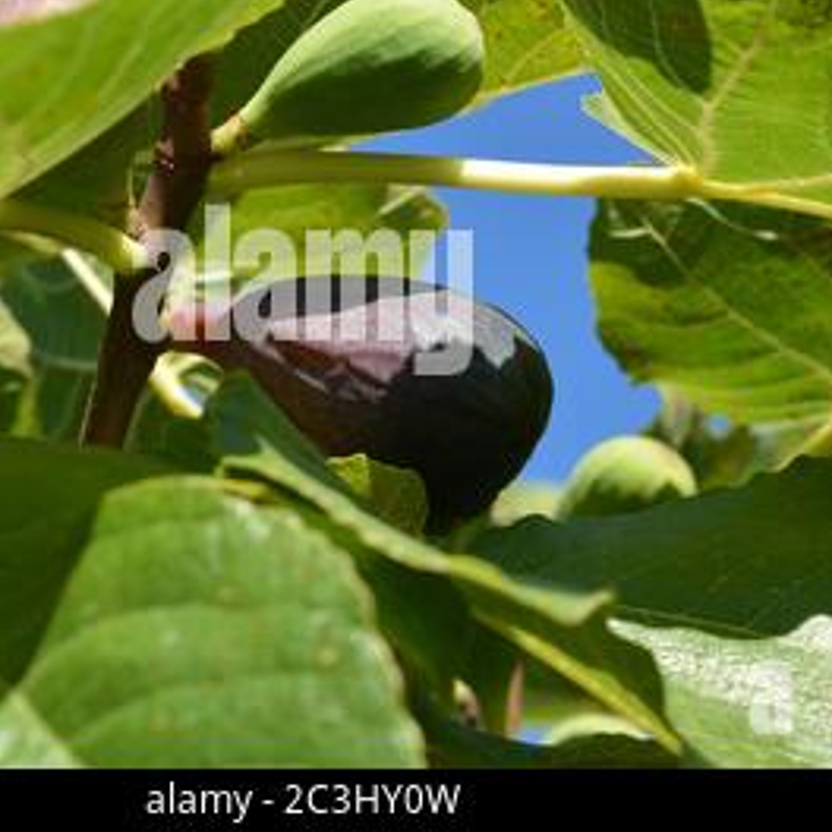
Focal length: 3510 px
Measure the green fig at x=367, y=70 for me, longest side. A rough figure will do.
5 centimetres

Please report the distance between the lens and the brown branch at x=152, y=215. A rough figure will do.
57 centimetres

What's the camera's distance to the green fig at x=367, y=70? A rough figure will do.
56 centimetres

